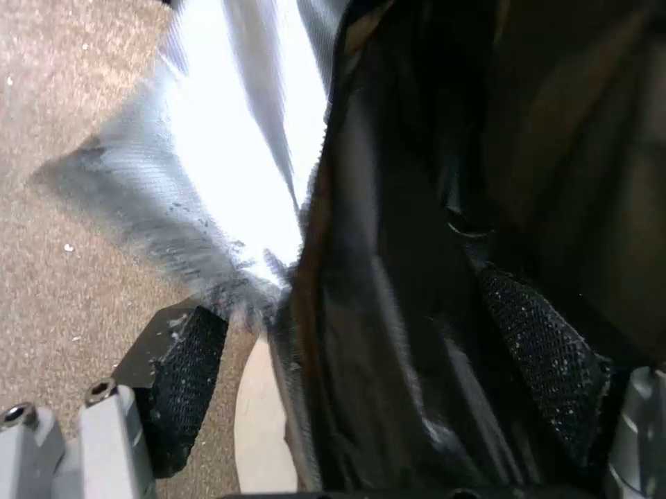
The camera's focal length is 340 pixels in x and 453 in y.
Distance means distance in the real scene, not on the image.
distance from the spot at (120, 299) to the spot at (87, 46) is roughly 23.8 cm
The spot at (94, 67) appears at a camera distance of 37.5 cm.
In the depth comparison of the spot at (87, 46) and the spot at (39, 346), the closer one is the spot at (39, 346).
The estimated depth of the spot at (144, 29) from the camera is 42.6 cm.
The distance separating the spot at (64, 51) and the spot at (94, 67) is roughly 2.9 cm.
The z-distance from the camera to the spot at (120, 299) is 30.4 cm.
